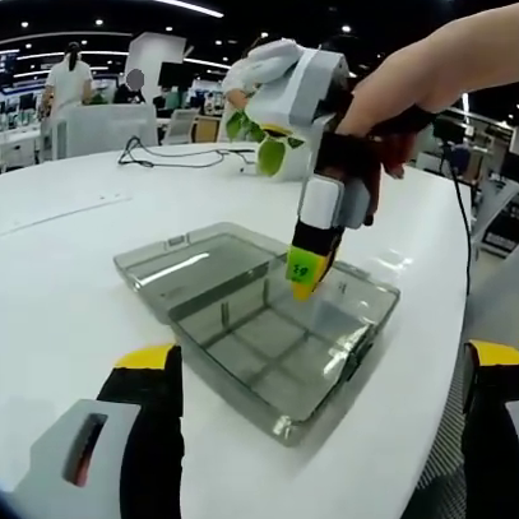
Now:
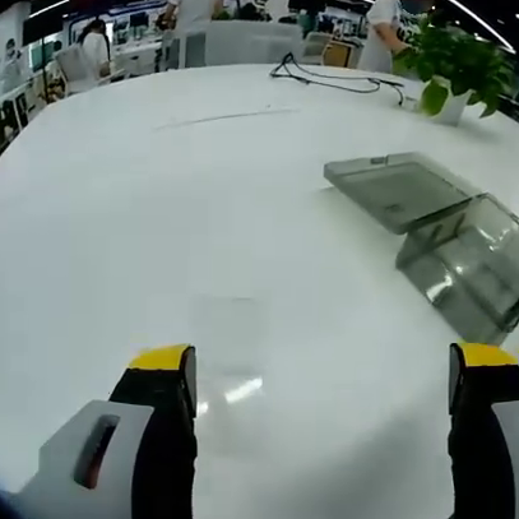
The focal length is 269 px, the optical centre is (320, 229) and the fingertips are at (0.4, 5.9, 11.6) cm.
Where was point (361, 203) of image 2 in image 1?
[142, 294]
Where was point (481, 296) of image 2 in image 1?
[298, 367]
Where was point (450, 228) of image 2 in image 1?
[255, 299]
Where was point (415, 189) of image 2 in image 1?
[216, 263]
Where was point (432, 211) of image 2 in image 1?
[209, 288]
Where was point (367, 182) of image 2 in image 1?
[157, 268]
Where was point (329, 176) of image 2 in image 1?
[119, 270]
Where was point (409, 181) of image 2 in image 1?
[215, 255]
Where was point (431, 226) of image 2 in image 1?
[216, 305]
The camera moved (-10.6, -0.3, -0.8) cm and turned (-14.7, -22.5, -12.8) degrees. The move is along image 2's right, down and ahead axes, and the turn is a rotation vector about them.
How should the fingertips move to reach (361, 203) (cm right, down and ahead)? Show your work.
Same point in image 1: (142, 294)
Lens distortion: too large to triangulate
Depth by eye: about 24.3 cm
Right of the camera = (x - centre x) * depth / focal length = (361 - 320) * 24.3 / 269 = 3.7 cm
Down from the camera = (y - centre y) * depth / focal length = (203 - 229) * 24.3 / 269 = -2.3 cm
Offset = (right, down, depth) - fingertips = (3.7, -2.3, 24.3) - (0.4, 5.9, 11.6) = (3.3, -8.2, 12.7) cm
Would closing now pinch that exact spot? no
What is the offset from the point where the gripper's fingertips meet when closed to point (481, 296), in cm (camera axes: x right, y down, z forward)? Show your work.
Same point in image 1: (298, 367)
Lens distortion: too large to triangulate
Depth by eye: about 21.4 cm
Right of the camera: about 15.0 cm
Down from the camera: about 6.3 cm
Offset = (right, down, depth) - fingertips = (15.0, 6.3, 21.4) - (0.4, 5.9, 11.6) = (14.6, 0.4, 9.8) cm
Would closing now pinch that exact spot? no
